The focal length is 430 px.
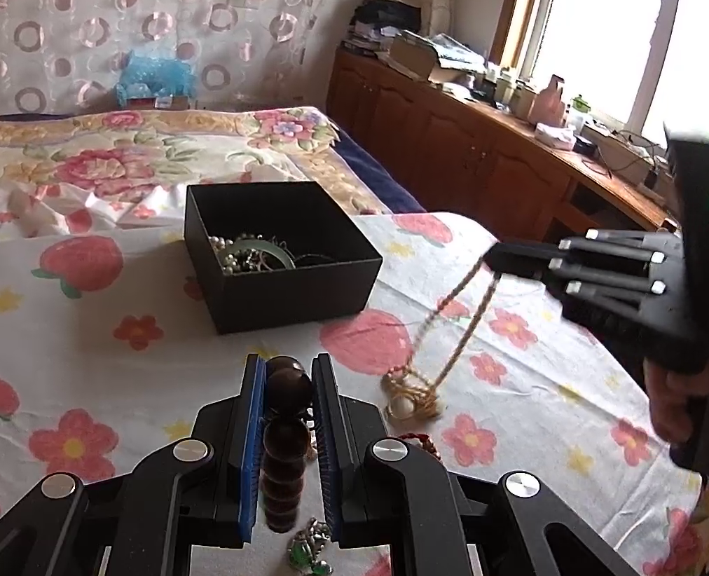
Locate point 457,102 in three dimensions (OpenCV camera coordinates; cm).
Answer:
(43.3, -73.0, 158.9)

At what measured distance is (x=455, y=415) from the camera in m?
0.30

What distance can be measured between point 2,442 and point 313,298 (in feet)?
0.79

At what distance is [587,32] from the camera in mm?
1535

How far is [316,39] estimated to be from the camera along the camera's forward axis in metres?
2.03

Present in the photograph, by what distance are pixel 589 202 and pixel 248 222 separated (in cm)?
127.4

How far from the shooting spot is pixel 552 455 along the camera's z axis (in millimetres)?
295

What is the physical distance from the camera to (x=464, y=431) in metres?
0.29

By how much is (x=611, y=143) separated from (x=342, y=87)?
4.704ft

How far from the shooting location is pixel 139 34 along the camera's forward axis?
1569 millimetres

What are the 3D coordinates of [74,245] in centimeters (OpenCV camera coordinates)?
(-24.6, -3.5, 32.2)

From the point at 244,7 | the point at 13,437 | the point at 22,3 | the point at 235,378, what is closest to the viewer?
the point at 13,437

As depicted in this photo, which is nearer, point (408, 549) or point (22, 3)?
point (408, 549)

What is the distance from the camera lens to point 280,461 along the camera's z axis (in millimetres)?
118

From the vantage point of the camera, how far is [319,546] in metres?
0.20

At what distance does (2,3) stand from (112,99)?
763mm

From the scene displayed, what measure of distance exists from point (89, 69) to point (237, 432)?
2130 millimetres

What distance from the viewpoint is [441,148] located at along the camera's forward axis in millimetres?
1713

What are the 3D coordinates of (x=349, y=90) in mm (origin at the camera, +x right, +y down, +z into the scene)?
(-1, -1049, 2140)

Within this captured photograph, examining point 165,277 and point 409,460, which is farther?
point 165,277

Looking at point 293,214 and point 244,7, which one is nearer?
point 293,214

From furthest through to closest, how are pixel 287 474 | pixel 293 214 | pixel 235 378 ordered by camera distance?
1. pixel 293 214
2. pixel 235 378
3. pixel 287 474

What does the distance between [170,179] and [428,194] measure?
1158 millimetres
